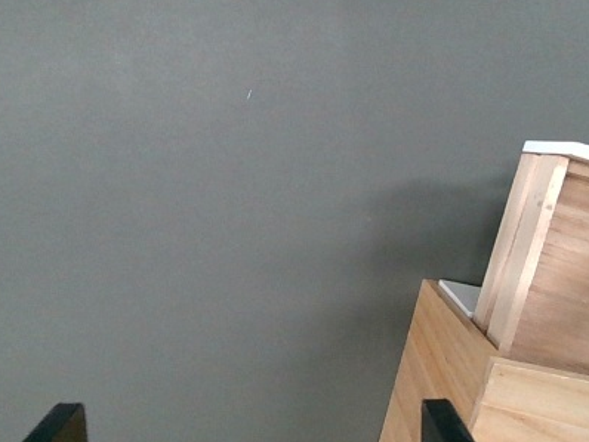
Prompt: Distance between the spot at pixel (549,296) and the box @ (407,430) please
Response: Approximately 18.2 cm.

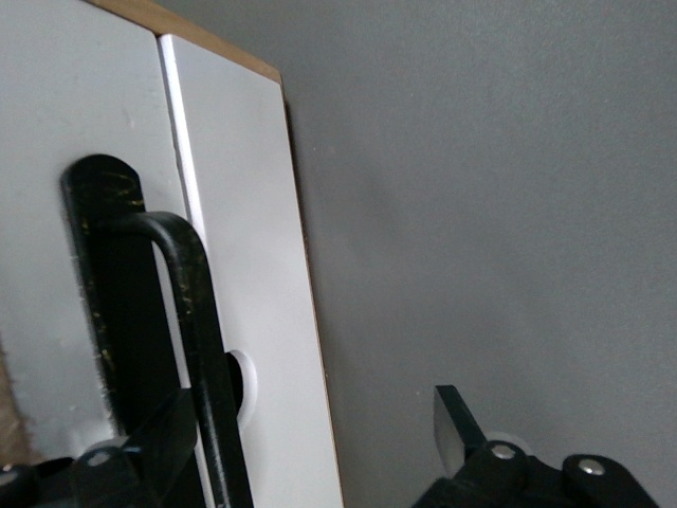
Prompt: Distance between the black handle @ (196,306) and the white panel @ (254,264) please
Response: Approximately 8.6 cm.

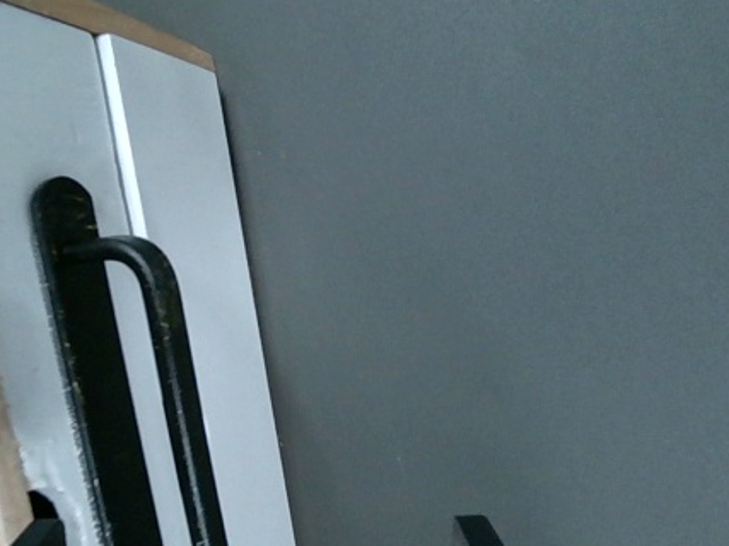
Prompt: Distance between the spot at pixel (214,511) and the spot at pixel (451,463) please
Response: Approximately 17.4 cm.

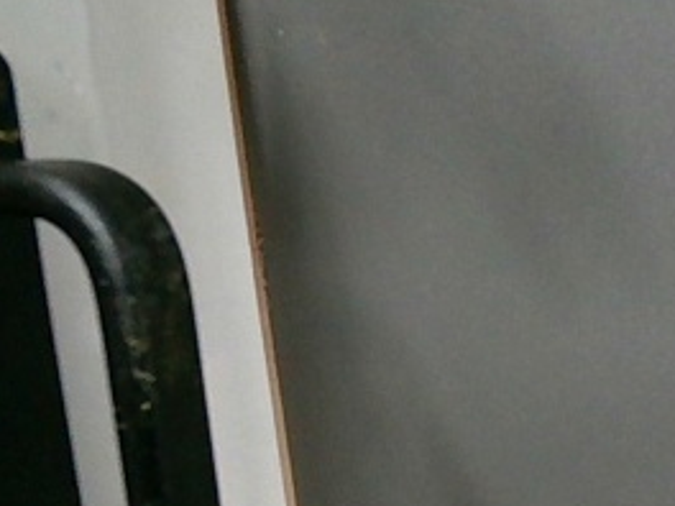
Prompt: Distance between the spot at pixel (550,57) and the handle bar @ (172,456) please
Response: Approximately 17.1 cm.

